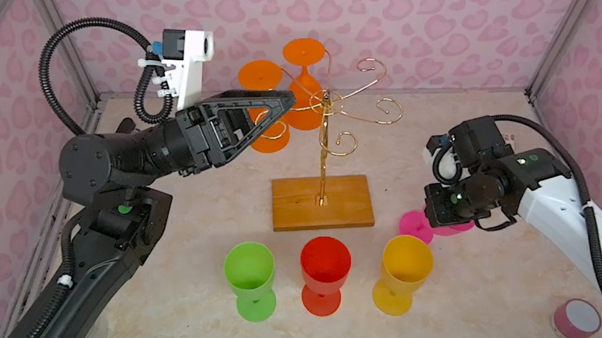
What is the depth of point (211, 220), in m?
1.000
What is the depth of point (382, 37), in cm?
113.8
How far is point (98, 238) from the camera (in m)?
0.489
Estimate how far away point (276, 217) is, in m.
0.975
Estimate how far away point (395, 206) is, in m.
1.013
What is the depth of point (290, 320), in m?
0.864
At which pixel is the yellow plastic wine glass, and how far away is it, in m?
(407, 263), 0.809 m
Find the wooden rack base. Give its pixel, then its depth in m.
(348, 197), 1.004 m
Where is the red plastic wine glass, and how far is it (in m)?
(326, 262), 0.783 m
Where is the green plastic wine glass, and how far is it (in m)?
(249, 268), 0.812 m
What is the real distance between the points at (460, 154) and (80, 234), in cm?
51.2
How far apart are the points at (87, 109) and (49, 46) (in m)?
0.818
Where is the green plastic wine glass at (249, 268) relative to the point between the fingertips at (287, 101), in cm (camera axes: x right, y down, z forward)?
-6.7, 26.9, 32.9
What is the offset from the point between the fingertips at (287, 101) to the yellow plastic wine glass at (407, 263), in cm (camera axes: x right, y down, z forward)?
20.8, 26.1, 32.6
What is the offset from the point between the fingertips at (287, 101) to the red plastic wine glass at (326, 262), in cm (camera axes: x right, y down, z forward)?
6.5, 25.0, 30.0
